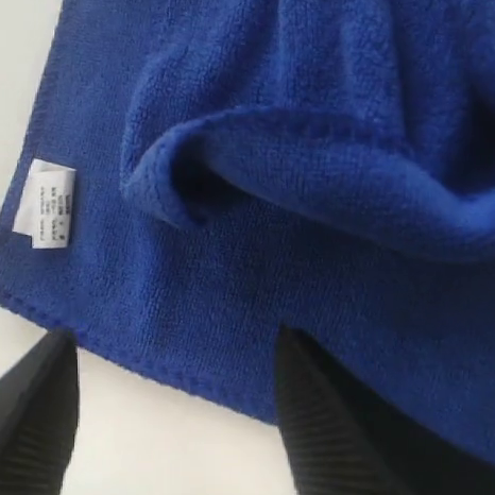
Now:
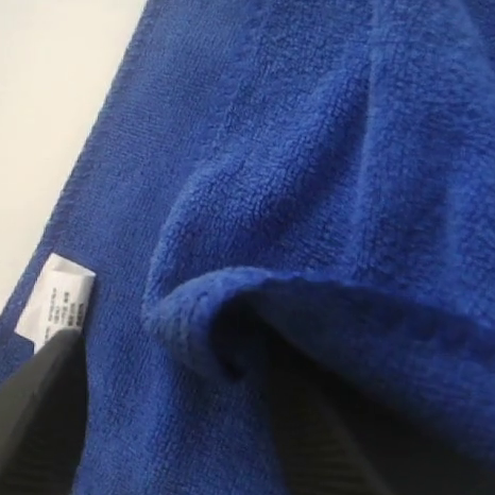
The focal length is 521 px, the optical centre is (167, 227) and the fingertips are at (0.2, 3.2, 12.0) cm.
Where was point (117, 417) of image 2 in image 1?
[112, 281]
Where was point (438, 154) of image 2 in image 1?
[331, 3]
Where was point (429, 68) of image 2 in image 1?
out of view
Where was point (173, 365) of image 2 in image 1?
[152, 231]
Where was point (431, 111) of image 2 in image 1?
out of view
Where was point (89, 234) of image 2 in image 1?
[64, 136]
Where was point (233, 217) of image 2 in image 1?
[184, 94]
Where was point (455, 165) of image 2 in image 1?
[343, 7]
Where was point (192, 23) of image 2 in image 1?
out of view
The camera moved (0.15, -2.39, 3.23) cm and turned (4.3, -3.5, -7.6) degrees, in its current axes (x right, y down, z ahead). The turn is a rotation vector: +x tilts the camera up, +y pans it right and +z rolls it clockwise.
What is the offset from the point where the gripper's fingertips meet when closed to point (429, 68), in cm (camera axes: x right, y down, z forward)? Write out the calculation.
Match in image 1: out of view, so can't triangulate
Estimated depth ~ 11.1 cm
Right of the camera = (x - centre x) * depth / focal length = (429 - 167) * 11.1 / 521 = 5.6 cm
Down from the camera = (y - centre y) * depth / focal length = (68 - 227) * 11.1 / 521 = -3.4 cm
From the fingertips = (right, down, depth) - fingertips = (5.6, -3.4, 11.1) - (0.2, 3.2, 12.0) = (5.4, -6.6, -0.9) cm
Would closing now pinch that exact spot? no
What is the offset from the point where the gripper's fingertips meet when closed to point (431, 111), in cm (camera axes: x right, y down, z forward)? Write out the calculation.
Match in image 1: out of view, so can't triangulate
Estimated depth ~ 10.6 cm
Right of the camera = (x - centre x) * depth / focal length = (431 - 167) * 10.6 / 521 = 5.4 cm
Down from the camera = (y - centre y) * depth / focal length = (111 - 227) * 10.6 / 521 = -2.4 cm
From the fingertips = (right, down, depth) - fingertips = (5.4, -2.4, 10.6) - (0.2, 3.2, 12.0) = (5.2, -5.6, -1.4) cm
Would closing now pinch that exact spot? no
